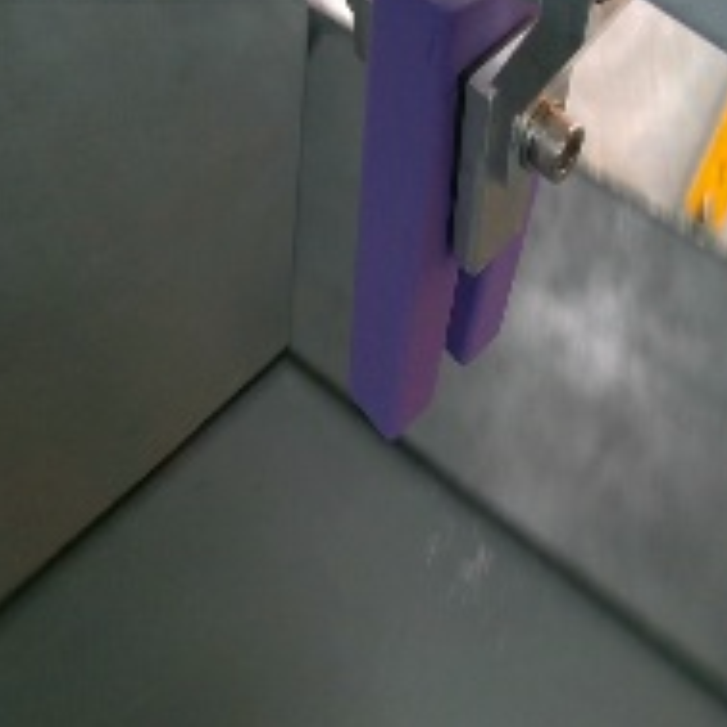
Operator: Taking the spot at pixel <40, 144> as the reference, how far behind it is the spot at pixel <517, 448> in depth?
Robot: 88 mm
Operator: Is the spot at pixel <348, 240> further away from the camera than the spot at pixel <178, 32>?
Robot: yep
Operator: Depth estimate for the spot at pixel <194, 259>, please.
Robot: 390 mm
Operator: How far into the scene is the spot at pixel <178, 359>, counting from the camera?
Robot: 375 mm
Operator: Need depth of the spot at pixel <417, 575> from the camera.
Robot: 366 mm
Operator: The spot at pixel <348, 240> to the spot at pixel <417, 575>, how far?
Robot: 196 mm
